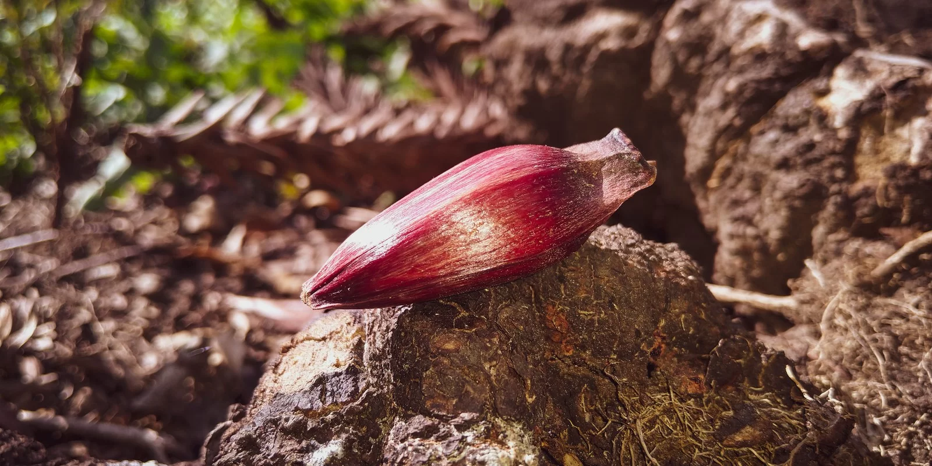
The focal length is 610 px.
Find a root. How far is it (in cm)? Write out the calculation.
Location: (757, 300)
Endpoints: (706, 285), (799, 309)
Apparent span = √((799 − 706)² + (309 − 285)²) = 96 px
Physical span ≈ 2.2 cm
Depth = focal length × physical span / apparent span = 610 × 2.2 / 96 = 14.0 cm
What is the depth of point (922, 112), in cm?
13.2
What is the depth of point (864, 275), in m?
0.132
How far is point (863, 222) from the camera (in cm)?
13.6
